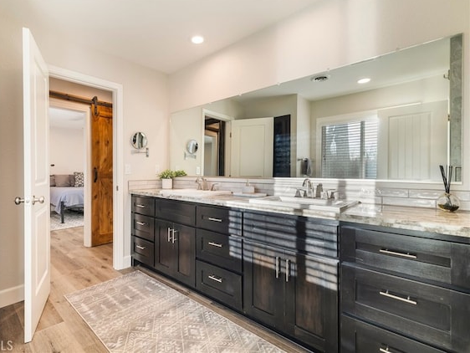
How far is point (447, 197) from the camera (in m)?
1.356
